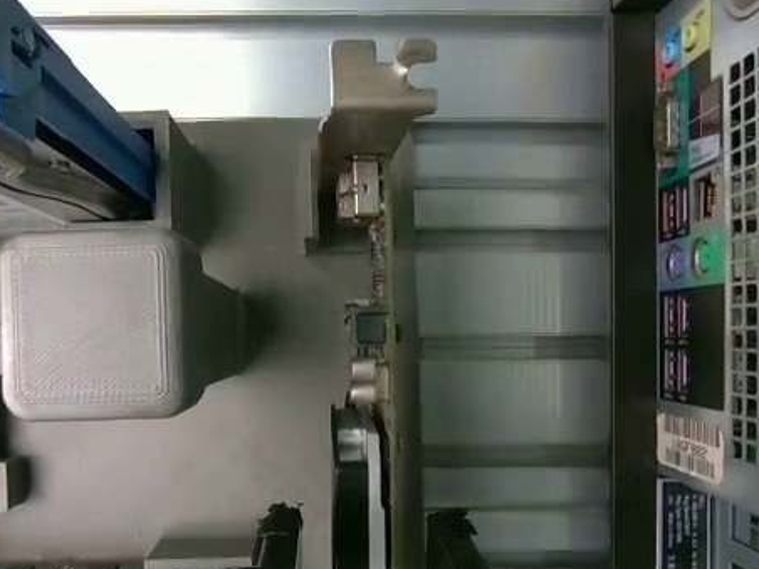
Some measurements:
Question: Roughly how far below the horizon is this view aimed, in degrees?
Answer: 83°.

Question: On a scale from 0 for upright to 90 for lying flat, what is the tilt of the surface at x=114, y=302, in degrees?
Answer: 90°.

